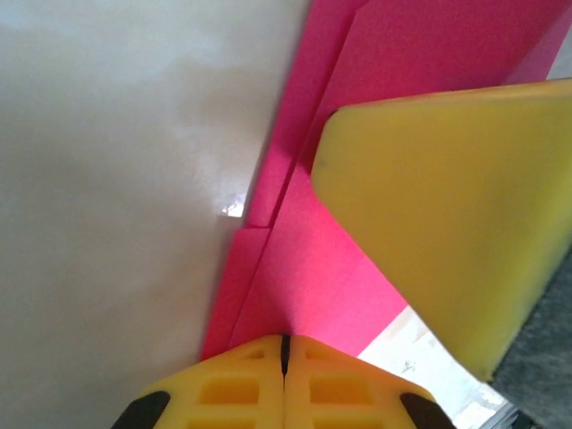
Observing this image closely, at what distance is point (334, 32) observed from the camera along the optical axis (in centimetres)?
6.5

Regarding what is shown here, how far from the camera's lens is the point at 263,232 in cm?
7.6

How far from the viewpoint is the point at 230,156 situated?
6.6cm

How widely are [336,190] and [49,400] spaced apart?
0.063 meters

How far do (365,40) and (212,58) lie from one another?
3.0 cm

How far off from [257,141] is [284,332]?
50 mm

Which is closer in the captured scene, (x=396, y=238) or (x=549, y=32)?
(x=396, y=238)

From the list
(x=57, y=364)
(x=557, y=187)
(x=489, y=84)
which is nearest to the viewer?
(x=557, y=187)

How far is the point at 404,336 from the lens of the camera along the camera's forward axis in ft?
0.430

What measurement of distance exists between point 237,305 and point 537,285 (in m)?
0.057

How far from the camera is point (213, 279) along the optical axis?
0.074 m

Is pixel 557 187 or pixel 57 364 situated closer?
pixel 557 187

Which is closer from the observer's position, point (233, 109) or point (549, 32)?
point (233, 109)

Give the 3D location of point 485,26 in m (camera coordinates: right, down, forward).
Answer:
(0.047, -0.045, 0.087)

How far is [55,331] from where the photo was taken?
0.060 meters

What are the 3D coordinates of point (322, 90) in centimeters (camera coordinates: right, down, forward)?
(0.7, -2.3, 6.9)

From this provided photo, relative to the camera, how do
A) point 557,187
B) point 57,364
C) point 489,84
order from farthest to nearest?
point 489,84
point 57,364
point 557,187

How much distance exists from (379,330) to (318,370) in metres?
0.052

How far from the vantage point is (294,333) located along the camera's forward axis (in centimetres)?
9.4

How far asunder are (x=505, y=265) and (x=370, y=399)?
0.037 m

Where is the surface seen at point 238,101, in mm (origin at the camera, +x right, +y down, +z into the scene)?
(-8, -19, 63)

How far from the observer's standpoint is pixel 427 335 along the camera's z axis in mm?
142

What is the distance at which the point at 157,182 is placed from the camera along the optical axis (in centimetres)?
6.0
